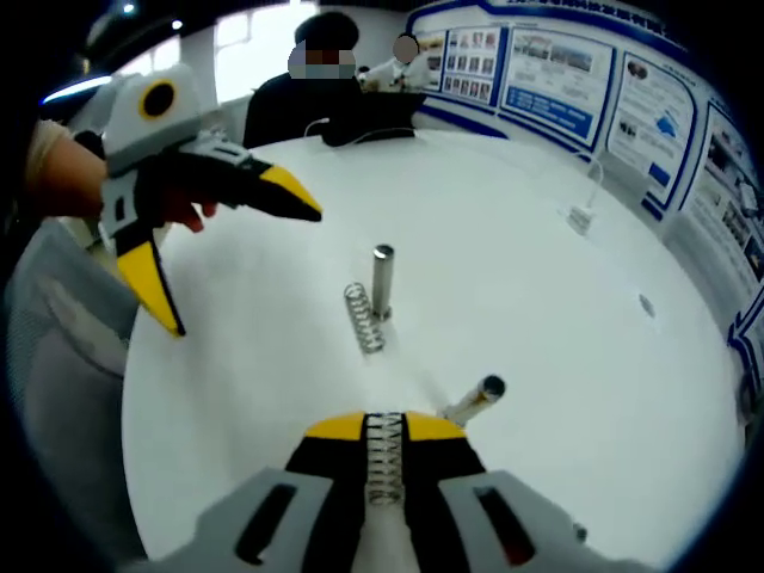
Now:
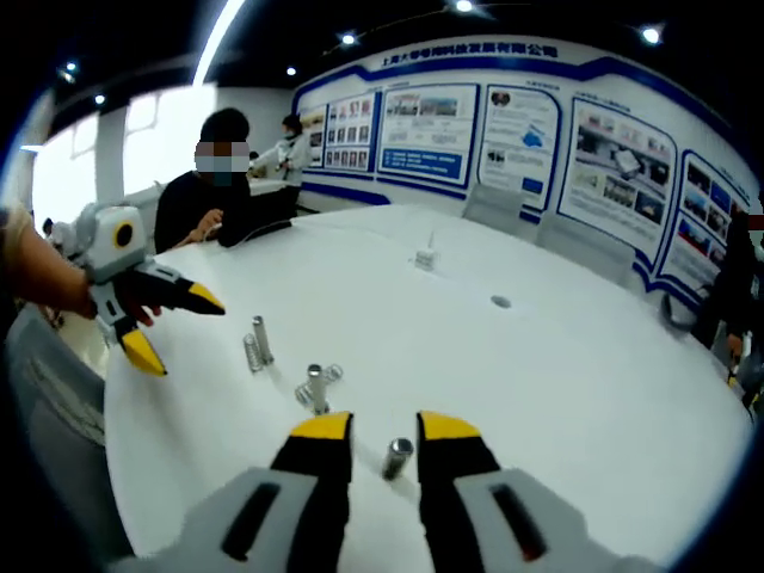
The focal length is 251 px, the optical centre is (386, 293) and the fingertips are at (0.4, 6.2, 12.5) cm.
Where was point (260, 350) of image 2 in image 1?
[374, 301]
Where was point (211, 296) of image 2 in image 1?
[300, 190]
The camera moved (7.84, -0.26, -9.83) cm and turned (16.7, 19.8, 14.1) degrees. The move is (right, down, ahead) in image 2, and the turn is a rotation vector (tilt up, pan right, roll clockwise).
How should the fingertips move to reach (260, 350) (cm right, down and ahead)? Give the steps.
Match in image 1: (374, 301)
Lens distortion: too large to triangulate
Depth ≈ 24.0 cm
Right of the camera ≈ -13.5 cm
Down from the camera ≈ 6.0 cm
Offset = (right, down, depth) − fingertips = (-13.5, 6.0, 24.0) − (0.4, 6.2, 12.5) = (-13.9, -0.2, 11.5) cm
Between the fingers? no
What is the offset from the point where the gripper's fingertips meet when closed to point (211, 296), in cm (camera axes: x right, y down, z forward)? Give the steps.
Match in image 1: (300, 190)
Lens distortion: too large to triangulate
Depth ≈ 21.3 cm
Right of the camera ≈ -18.0 cm
Down from the camera ≈ 0.3 cm
Offset = (right, down, depth) − fingertips = (-18.0, 0.3, 21.3) − (0.4, 6.2, 12.5) = (-18.4, -5.9, 8.8) cm
Between the fingers? no
